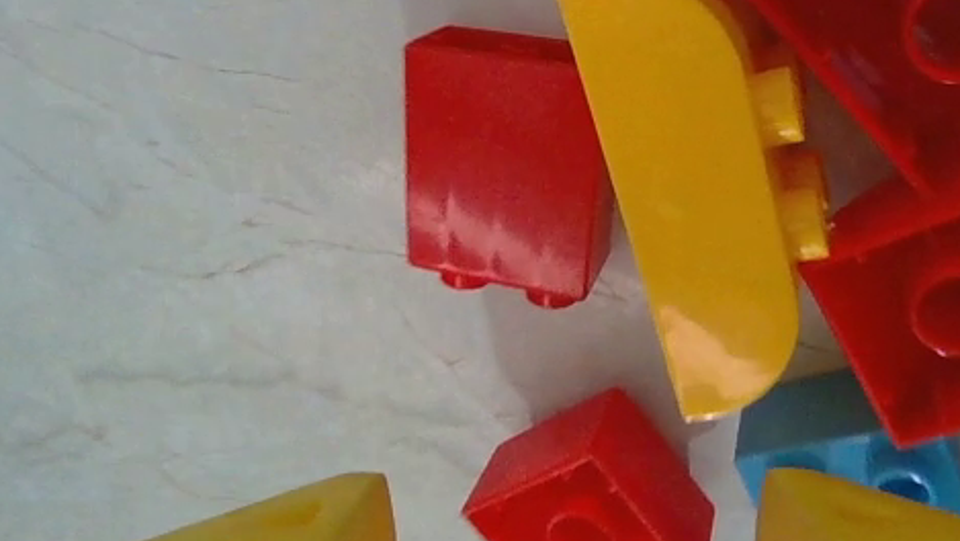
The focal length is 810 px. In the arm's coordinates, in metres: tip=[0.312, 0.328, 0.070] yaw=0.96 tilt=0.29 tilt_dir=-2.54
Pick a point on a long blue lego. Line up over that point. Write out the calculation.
Long blue lego: pixel (817, 423)
Spot straight below the gripper: (653, 300)
Offset right in the picture ≈ 0.029 m
Offset up in the picture ≈ -0.012 m
Picture right, in the arm's axes = (cos(yaw), sin(yaw)) = (cos(0.96), sin(0.96)) = (0.574, 0.819)
Picture up, in the arm's axes = (-sin(yaw), cos(yaw)) = (-0.819, 0.574)
Move = offset right · picture right + offset up · picture up = 0.029 · (0.574, 0.819) + (-0.012) · (-0.819, 0.574) = (0.026, 0.017) m
Target = tip + move = (0.312, 0.328) + (0.026, 0.017) = (0.338, 0.345) m
Length of the move = √(0.026² + 0.017²) = 0.031 m
Lined up before moving (within 0.02 m)? 0.031 ≥ 0.02, so no
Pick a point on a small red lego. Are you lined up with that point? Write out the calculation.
Small red lego: pixel (508, 185)
Spot straight below the gripper: (653, 300)
Offset right in the picture ≈ -0.021 m
Offset up in the picture ≈ 0.024 m
Picture right, in the arm's axes = (cos(yaw), sin(yaw)) = (cos(0.96), sin(0.96)) = (0.574, 0.819)
Picture up, in the arm's axes = (-sin(yaw), cos(yaw)) = (-0.819, 0.574)
Move = offset right · picture right + offset up · picture up = -0.021 · (0.574, 0.819) + 0.024 · (-0.819, 0.574) = (-0.032, -0.003) m
Target = tip + move = (0.312, 0.328) + (-0.032, -0.003) = (0.280, 0.325) m
Length of the move = √((-0.032)² + (-0.003)²) = 0.032 m
Lined up (within 0.02 m)? 0.032 ≥ 0.02, so no
